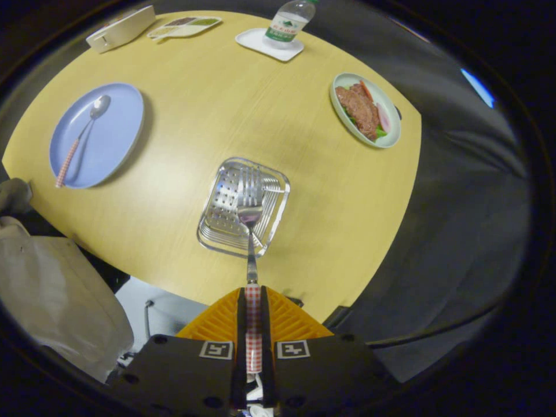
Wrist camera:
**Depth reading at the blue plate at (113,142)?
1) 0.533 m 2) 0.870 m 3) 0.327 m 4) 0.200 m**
4

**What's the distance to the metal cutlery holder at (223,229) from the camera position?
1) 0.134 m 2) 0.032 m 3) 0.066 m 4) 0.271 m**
4

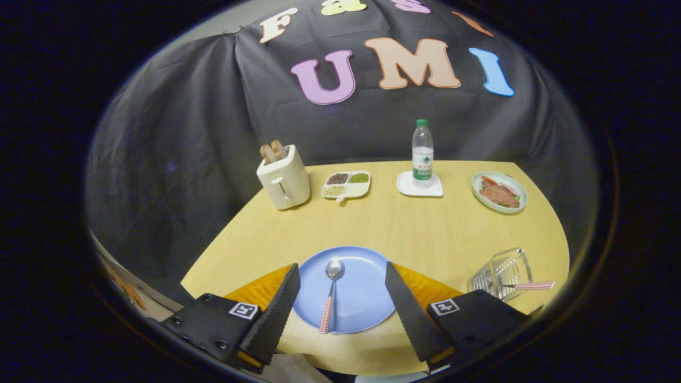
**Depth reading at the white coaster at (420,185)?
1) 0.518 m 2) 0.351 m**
1

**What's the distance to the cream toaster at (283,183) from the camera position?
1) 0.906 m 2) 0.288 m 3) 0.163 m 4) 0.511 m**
4

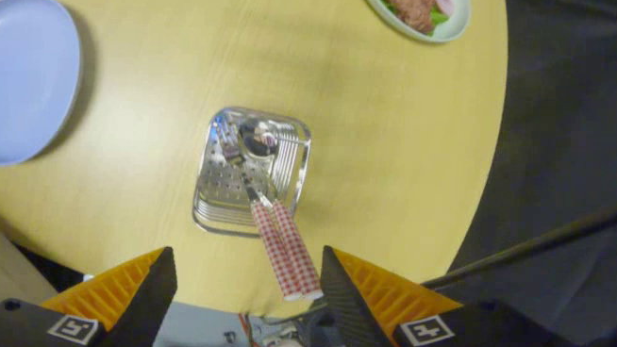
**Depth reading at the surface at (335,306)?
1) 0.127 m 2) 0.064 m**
1

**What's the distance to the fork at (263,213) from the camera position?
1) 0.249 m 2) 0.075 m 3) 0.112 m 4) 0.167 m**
1

